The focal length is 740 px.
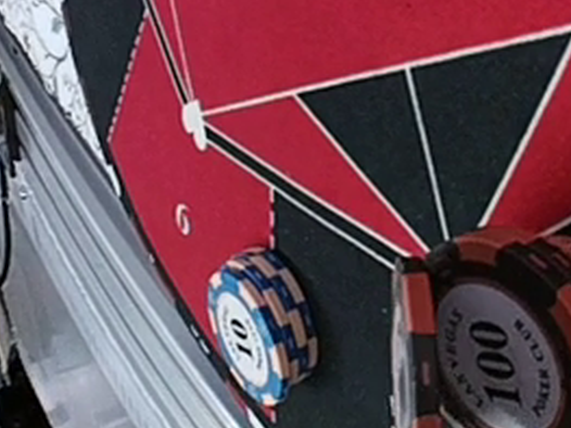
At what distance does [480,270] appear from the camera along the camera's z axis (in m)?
0.102

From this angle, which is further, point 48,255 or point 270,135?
point 48,255

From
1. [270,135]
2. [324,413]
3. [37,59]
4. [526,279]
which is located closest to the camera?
[526,279]

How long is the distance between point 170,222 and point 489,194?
163 millimetres

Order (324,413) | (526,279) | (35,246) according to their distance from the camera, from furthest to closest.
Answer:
(35,246), (324,413), (526,279)

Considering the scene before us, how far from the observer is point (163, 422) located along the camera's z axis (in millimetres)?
367

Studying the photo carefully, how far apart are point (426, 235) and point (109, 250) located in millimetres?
261

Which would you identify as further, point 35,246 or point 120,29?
point 35,246

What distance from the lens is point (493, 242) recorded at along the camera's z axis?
104 mm

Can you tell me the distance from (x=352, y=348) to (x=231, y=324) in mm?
42

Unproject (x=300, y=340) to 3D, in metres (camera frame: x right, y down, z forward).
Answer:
(0.004, 0.033, 0.192)

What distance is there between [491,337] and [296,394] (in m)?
0.123

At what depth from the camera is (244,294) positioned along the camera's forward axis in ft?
0.640

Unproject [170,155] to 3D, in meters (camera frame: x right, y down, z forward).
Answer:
(-0.039, -0.019, 0.251)

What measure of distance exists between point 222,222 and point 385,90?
9.9cm

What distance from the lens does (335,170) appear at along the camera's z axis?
164mm

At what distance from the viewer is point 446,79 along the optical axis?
12.6 centimetres

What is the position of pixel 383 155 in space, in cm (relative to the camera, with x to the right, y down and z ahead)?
(2.0, -1.2, 14.8)

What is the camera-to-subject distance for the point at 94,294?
17.17 inches

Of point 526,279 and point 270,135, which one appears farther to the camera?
point 270,135

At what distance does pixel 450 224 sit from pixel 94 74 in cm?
21.5

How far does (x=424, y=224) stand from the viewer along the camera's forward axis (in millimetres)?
143

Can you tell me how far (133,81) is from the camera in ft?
0.870
